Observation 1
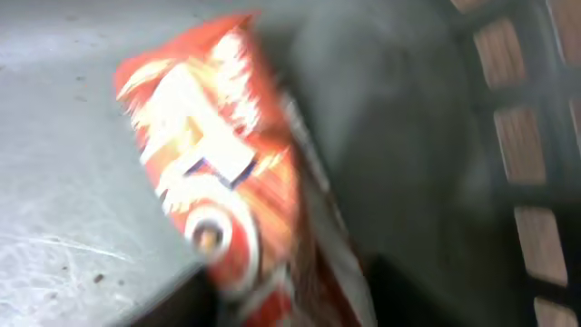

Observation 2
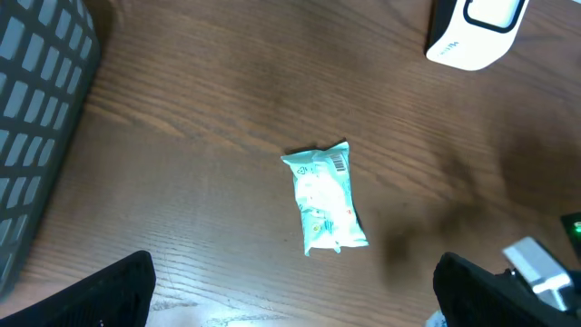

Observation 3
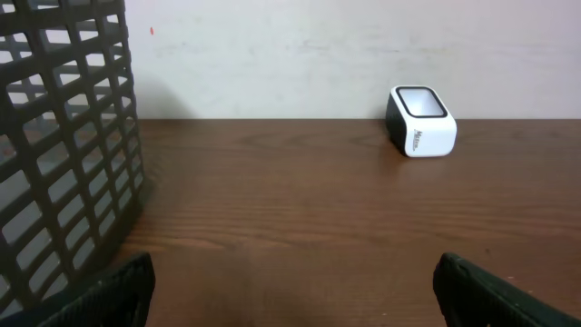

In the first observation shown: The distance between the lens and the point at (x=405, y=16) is 4.6 inches.
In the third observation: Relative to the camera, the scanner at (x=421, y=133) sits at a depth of 18.7 inches.
